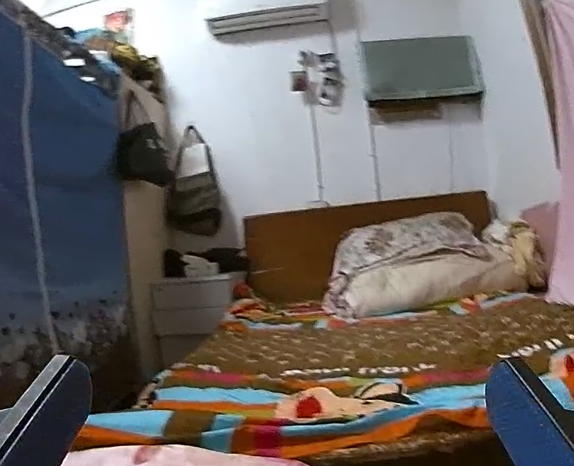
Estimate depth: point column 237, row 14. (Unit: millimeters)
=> Approximately 2697 mm.
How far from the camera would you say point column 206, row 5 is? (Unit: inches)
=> Approximately 107.1 in.
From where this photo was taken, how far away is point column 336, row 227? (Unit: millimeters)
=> Approximately 2633 mm.
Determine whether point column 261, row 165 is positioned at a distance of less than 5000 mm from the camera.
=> Yes.
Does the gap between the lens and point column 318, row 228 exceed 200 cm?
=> Yes.
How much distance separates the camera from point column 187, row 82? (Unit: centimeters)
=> Approximately 286.1 cm.
